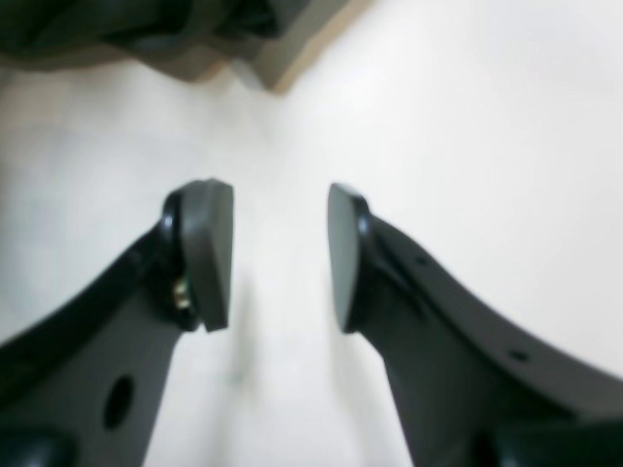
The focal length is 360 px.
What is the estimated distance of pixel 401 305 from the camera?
7.9 centimetres

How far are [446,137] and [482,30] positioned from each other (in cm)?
4.5

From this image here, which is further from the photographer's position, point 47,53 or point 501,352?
point 47,53

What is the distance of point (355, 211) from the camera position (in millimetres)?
92

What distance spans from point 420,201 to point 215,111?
0.314ft

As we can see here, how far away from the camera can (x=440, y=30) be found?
150mm

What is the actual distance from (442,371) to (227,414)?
0.426ft

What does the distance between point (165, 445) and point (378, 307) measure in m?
0.141

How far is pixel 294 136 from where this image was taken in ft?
0.498

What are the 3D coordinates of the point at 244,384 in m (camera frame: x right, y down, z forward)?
(-0.031, 0.070, 0.162)

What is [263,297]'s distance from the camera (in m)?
0.158

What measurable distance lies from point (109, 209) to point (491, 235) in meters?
0.167

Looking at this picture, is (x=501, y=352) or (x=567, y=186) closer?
(x=501, y=352)

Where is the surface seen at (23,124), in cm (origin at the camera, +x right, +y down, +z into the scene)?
(-12.9, -4.9, 14.7)

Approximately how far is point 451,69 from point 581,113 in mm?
56

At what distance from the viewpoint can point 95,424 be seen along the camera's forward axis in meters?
0.058

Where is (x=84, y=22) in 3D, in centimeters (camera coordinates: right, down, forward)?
(-9.0, -8.4, 13.2)

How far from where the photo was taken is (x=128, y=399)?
0.070 metres

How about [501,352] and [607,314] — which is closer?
[501,352]

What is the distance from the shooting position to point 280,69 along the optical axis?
0.489ft

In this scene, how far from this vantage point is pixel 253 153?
15.2cm
